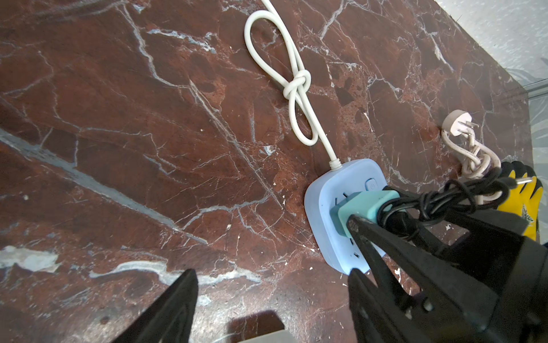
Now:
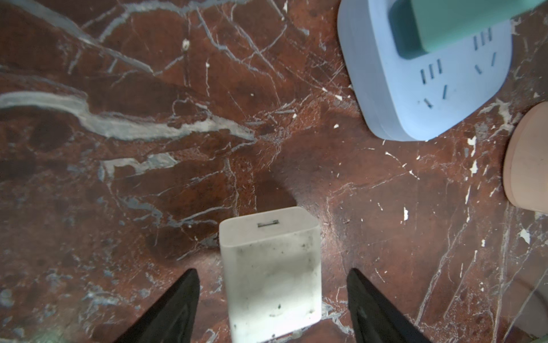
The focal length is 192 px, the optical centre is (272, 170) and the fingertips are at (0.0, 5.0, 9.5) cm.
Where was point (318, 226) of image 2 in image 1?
out of view
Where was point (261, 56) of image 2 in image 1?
[269, 229]
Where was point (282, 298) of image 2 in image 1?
out of view
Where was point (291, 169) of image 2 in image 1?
[282, 301]
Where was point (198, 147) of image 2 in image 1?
[226, 289]
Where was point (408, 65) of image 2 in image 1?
[342, 237]
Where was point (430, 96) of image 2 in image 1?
[357, 251]
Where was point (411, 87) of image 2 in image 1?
[345, 247]
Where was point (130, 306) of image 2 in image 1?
out of view
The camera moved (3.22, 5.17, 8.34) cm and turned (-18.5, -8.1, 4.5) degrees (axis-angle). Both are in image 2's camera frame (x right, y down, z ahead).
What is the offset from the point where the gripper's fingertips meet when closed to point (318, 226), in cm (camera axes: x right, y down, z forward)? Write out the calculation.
Match in image 1: out of view, so can't triangulate
Estimated depth ≈ 10.4 cm
Right of the camera ≈ 2.5 cm
Down from the camera ≈ 2.8 cm
Offset = (right, down, depth) - fingertips = (2.5, 2.8, 10.4) - (0.0, 5.0, 9.5) = (2.5, -2.2, 0.9) cm
Is that point where the fingertips would close? no
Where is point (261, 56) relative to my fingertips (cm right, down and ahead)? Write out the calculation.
Match in image 1: (269, 229)
Lens distortion: small, but non-square pixels can throw off triangulation
Estimated depth ≈ 10.9 cm
Right of the camera ≈ -0.6 cm
Down from the camera ≈ -6.1 cm
Offset = (right, down, depth) - fingertips = (-0.6, -6.1, 10.9) - (0.0, 5.0, 9.5) = (-0.6, -11.1, 1.4) cm
Is that point where the fingertips would close? no
